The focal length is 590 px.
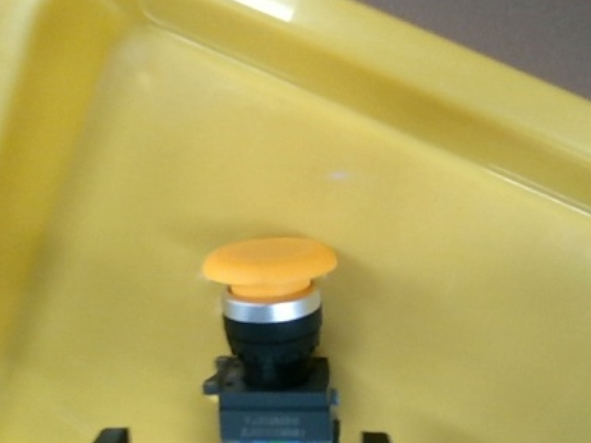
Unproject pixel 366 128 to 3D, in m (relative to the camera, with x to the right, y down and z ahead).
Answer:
(0.022, -0.029, 0.184)

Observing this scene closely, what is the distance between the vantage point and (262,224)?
192 millimetres

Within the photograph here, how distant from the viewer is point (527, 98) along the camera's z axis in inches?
6.07

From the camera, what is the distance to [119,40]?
0.185 metres

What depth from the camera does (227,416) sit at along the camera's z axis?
0.565 ft

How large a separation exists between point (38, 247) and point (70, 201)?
1.9cm

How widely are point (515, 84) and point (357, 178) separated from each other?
0.178ft

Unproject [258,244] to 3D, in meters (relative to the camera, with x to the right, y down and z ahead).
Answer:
(-0.012, 0.007, 0.185)

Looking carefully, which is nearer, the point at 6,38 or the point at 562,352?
the point at 6,38

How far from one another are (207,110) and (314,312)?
7.2 cm

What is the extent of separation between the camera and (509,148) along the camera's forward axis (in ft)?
0.544

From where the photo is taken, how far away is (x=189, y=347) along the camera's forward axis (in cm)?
20.0

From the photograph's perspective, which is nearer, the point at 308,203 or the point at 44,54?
the point at 44,54

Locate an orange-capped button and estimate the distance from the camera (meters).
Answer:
(271,379), 0.172 meters

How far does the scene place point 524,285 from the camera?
0.185 meters

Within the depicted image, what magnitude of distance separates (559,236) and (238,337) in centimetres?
10.3

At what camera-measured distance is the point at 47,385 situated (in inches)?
8.15
